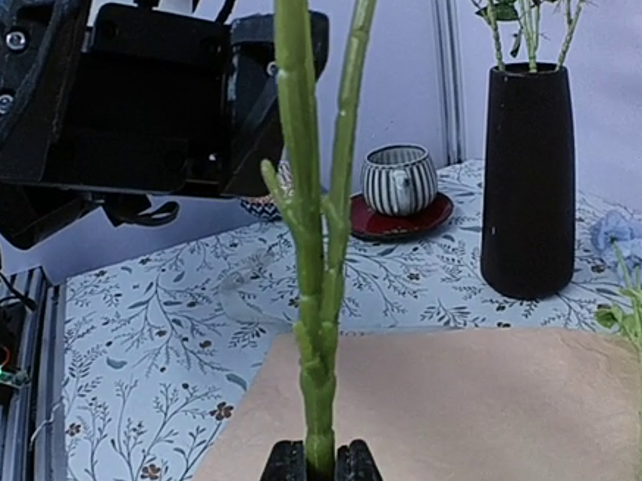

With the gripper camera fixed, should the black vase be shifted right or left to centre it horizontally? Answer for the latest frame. left
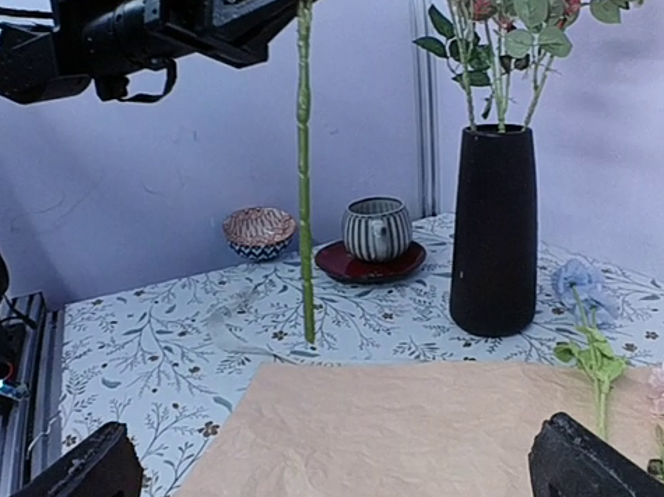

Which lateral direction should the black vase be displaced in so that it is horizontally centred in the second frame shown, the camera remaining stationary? left
